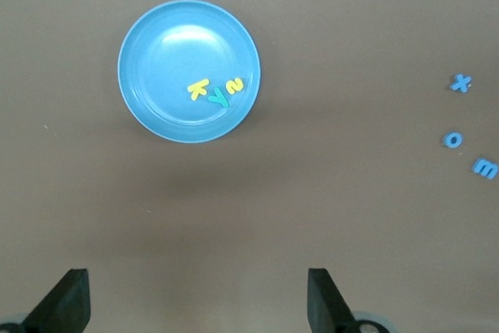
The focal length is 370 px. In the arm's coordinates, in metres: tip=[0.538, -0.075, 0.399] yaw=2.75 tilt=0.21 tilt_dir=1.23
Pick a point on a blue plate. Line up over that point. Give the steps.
Blue plate: at (173, 65)
Spot straight below the gripper: (212, 101)
Error right in the image ≈ -0.055 m
Error up in the image ≈ 0.052 m
Image right, in the arm's axes = (cos(yaw), sin(yaw)) = (cos(2.75), sin(2.75)) = (-0.924, 0.382)
Image up, in the arm's axes = (-sin(yaw), cos(yaw)) = (-0.382, -0.924)
Move = error right * image right + error up * image up = -0.055 * (-0.924, 0.382) + 0.052 * (-0.382, -0.924) = (0.031, -0.069) m
Target = tip + move = (0.538, -0.075) + (0.031, -0.069) = (0.569, -0.144) m
Distance to move = sqrt(0.031^2 + (-0.069)^2) = 0.076 m
Already lined up (within 0.02 m)? 0.076 >= 0.02, so no
